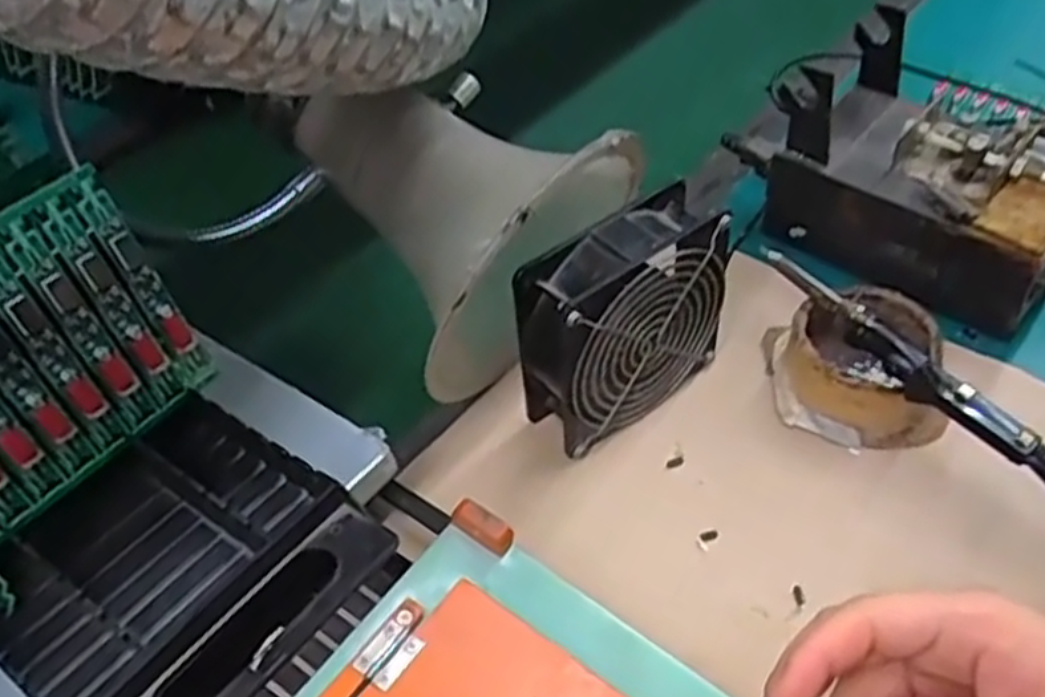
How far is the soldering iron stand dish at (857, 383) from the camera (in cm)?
53.3
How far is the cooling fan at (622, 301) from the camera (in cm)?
51.4
